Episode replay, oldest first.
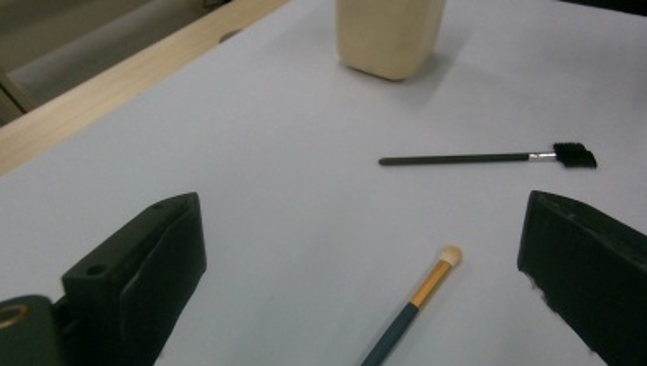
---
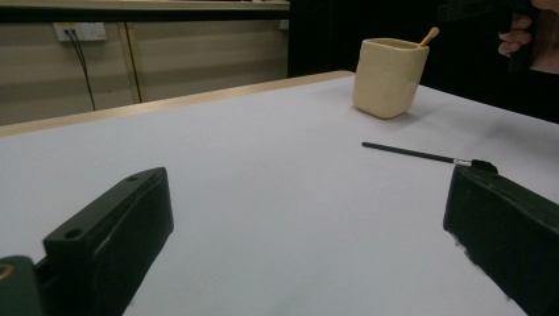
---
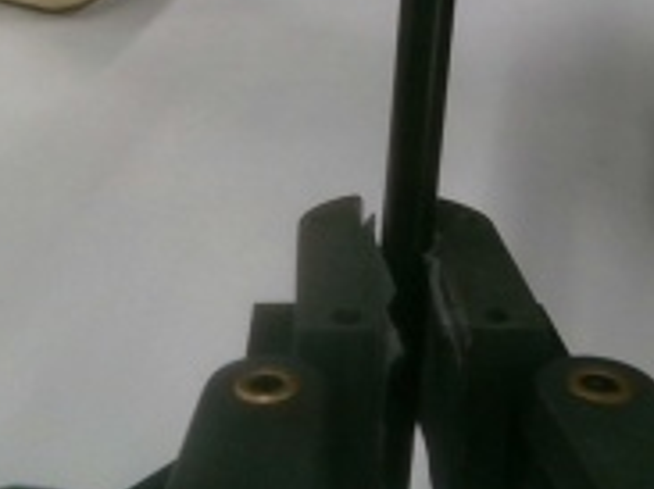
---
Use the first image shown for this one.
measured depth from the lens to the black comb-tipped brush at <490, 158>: 11 inches
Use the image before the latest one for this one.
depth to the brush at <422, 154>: 14 inches
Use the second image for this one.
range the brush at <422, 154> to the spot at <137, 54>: 56 inches
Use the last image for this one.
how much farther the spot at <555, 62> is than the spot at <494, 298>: 10 inches
